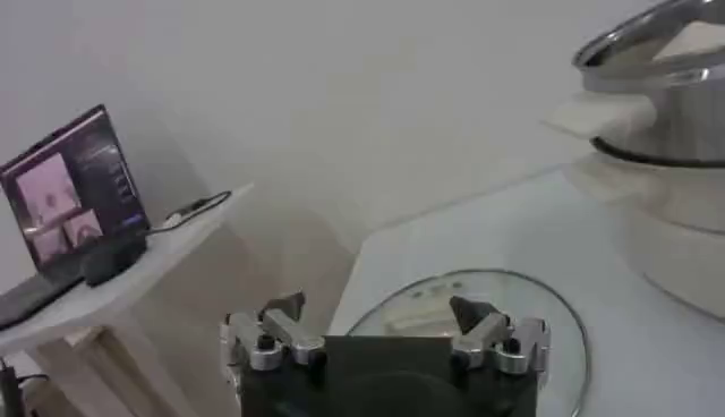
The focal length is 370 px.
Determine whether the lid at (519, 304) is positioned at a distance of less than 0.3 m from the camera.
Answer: No.
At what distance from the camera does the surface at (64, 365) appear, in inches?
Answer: I'd say 29.8 in.
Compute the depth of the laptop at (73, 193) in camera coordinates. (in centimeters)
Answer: I'd estimate 74.4 cm.
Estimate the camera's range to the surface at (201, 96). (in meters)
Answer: Its depth is about 0.763 m.
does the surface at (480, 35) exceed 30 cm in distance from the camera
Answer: Yes.
